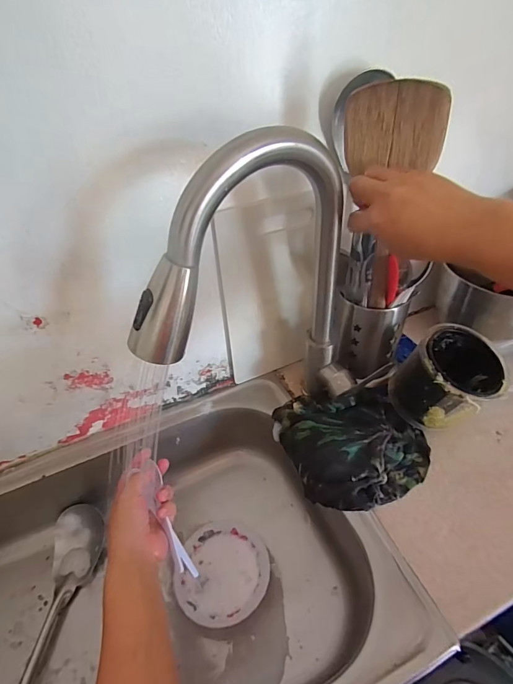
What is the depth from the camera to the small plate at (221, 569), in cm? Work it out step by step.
Edges: (220, 523), (220, 629)
Physical size parallel to the image plane ≈ 14.2 cm
Size in the image = 629 − 523 = 106 px
Focal length ≈ 390 px
Distance = focal length × physical size / size in the image = 390 × 14.2 / 106 = 52.2 cm
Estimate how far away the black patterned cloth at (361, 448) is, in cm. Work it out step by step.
Edges: (275, 440), (427, 440)
Physical size parallel to the image plane ≈ 20.4 cm
Size in the image = 427 − 275 = 152 px
Distance = focal length × physical size / size in the image = 390 × 20.4 / 152 = 52.3 cm
